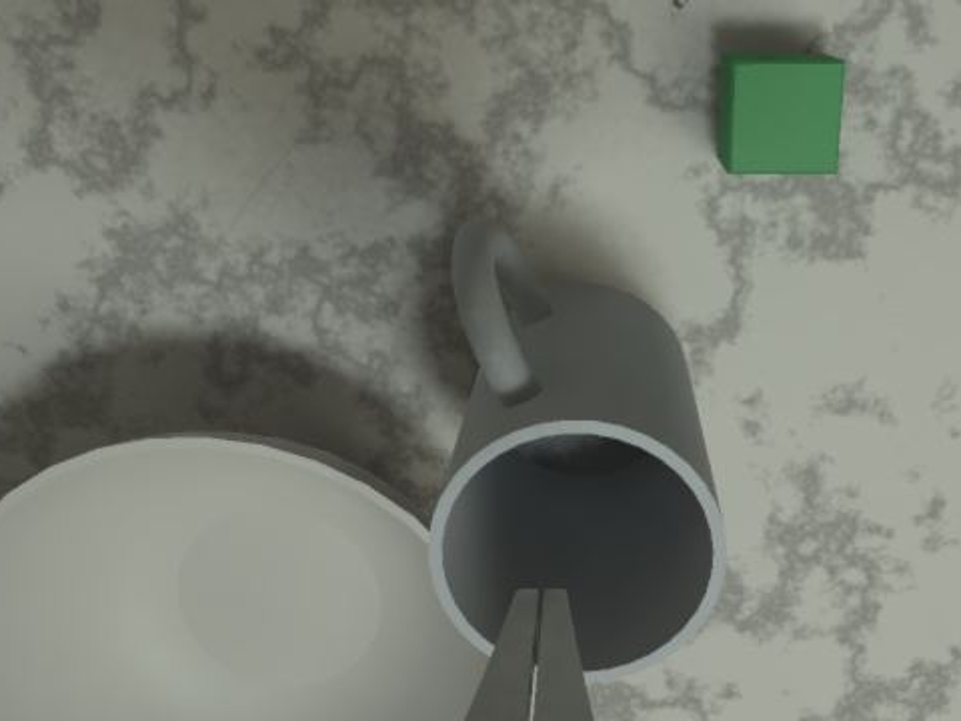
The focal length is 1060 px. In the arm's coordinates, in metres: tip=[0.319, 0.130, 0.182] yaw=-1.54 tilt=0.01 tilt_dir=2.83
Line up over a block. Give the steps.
Block: pixel (779, 113)
Going straight down, the gripper lands at: (568, 316)
Error right in the picture ≈ 0.057 m
Error up in the picture ≈ 0.062 m
Picture right, in the arm's axes = (cos(yaw), sin(yaw)) = (cos(-1.54), sin(-1.54)) = (0.031, -1.000)
Picture up, in the arm's axes = (-sin(yaw), cos(yaw)) = (1.000, 0.031)
Move = error right · picture right + error up · picture up = 0.057 · (0.031, -1.000) + 0.062 · (1.000, 0.031) = (0.064, -0.055) m
Target = tip + move = (0.319, 0.130) + (0.064, -0.055) = (0.383, 0.075) m
Length of the move = √(0.064² + (-0.055)²) = 0.084 m
Already lined up (within 0.02 m)? 0.084 ≥ 0.02, so no
